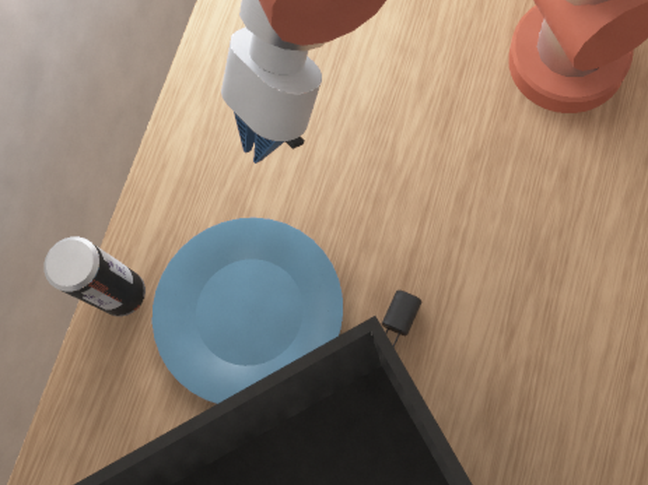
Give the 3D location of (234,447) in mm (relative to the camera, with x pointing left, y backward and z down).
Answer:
(91, -759, 210)

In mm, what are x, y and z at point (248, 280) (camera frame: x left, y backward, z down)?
(82, -817, 42)

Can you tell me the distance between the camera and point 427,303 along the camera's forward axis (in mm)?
791

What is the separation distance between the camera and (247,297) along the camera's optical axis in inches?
31.98

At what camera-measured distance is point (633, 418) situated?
28.89 inches

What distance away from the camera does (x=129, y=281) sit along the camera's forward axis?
0.781 m

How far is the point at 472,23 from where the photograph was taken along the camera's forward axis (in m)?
0.880

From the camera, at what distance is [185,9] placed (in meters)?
1.293

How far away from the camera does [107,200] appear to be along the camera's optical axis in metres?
1.199

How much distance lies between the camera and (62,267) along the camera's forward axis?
0.706 m

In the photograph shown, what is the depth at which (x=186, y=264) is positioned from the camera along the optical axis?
82.1 cm
